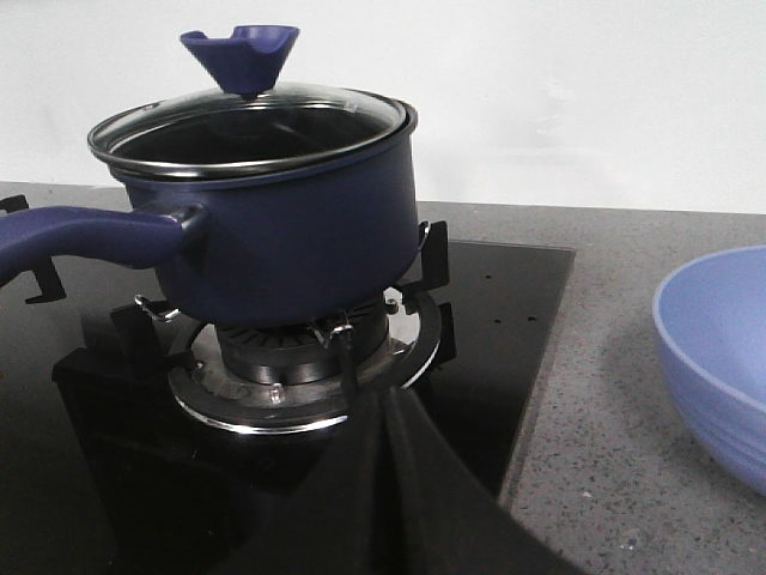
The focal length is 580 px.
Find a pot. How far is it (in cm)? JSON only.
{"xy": [272, 192], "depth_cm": 26.4}
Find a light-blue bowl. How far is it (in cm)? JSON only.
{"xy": [709, 310], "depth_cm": 30.1}
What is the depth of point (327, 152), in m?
0.267
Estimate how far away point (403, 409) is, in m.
0.103
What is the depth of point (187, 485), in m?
0.293
